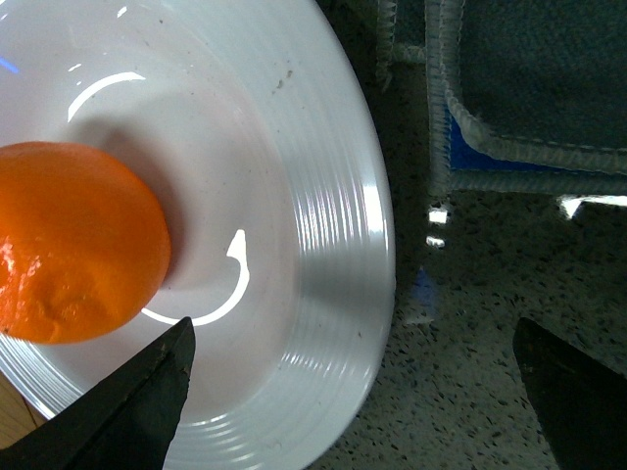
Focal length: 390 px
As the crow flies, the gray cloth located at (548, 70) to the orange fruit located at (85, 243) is 13.3 cm.
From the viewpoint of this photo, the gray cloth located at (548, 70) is 9.2 cm away.
